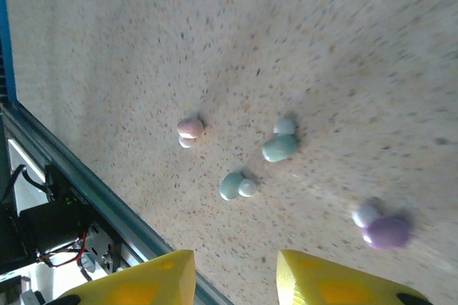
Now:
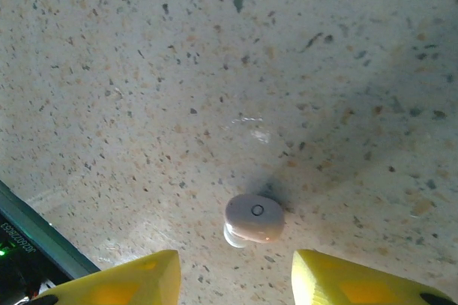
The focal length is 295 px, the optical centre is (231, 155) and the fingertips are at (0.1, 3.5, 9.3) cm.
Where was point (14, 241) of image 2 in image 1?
[76, 197]
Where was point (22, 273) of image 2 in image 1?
[78, 217]
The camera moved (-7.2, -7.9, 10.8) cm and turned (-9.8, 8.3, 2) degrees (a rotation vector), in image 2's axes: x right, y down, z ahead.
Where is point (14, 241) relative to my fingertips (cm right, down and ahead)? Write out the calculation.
In image 1: (76, 197)
Lens distortion: small
With the camera's turn undone = (76, 197) rotated by (9.8, -8.3, -2) degrees = (20, 154)
Shift in y = 154 - 241 = -87 px
Pixels from centre = 154 - 155 = -1 px
Depth = (focal length * move down - pixels from centre * move ahead) / shift = (295 * (-7.9) - (-1) * 10.8) / (-87) = (-2330.5 - (-10.8)) / (-87) = -2319.7 / (-87) = 26.7 cm
Right of the camera ~ -19.9 cm
Down from the camera ~ 7.9 cm
Offset = (right, down, depth) - fingertips = (-19.9, 7.9, 26.7) - (0.1, 3.5, 9.3) = (-20.0, 4.4, 17.4) cm
Between the fingers? no
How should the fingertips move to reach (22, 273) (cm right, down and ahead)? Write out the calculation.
In image 1: (78, 217)
Lens distortion: small
With the camera's turn undone = (78, 217) rotated by (9.8, -8.3, -2) degrees = (25, 175)
Shift in y = 175 - 273 = -98 px
Pixels from centre = 175 - 155 = 20 px
Depth = (focal length * move down - pixels from centre * move ahead) / shift = (295 * (-7.9) - 20 * 10.8) / (-98) = (-2330.5 - 216) / (-98) = -2546.5 / (-98) = 26.0 cm
Right of the camera ~ -18.7 cm
Down from the camera ~ 10.5 cm
Offset = (right, down, depth) - fingertips = (-18.7, 10.5, 26.0) - (0.1, 3.5, 9.3) = (-18.8, 7.0, 16.7) cm
Between the fingers? no
